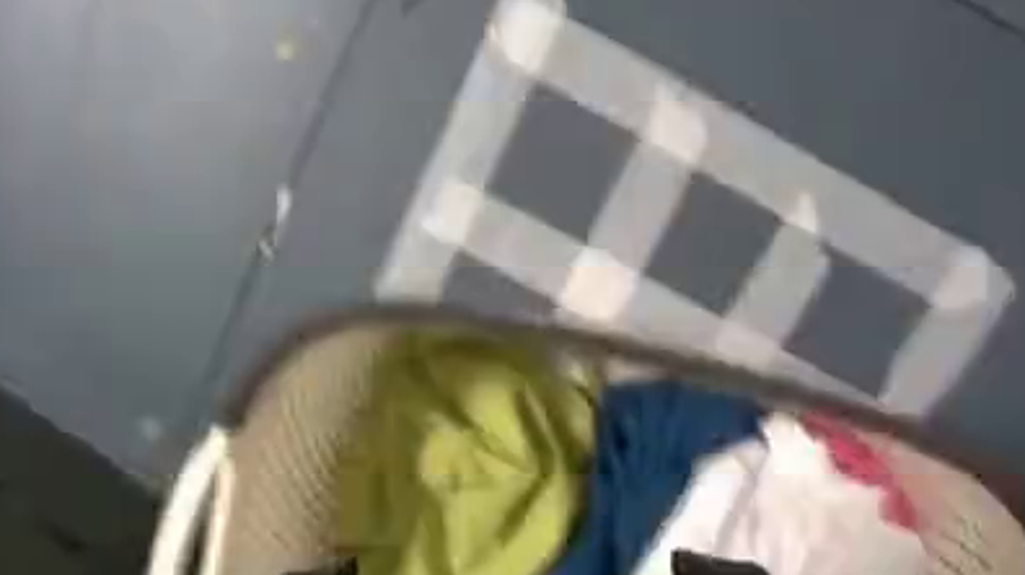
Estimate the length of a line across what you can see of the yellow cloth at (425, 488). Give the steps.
Real span ≈ 15.2 cm
Edges: (340, 467), (573, 526)
Span in the image = sqrt((573 - 340)^2 + (526 - 467)^2) = 240 px
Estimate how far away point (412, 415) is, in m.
0.515
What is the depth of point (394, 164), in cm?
57.8
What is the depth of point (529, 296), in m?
0.588
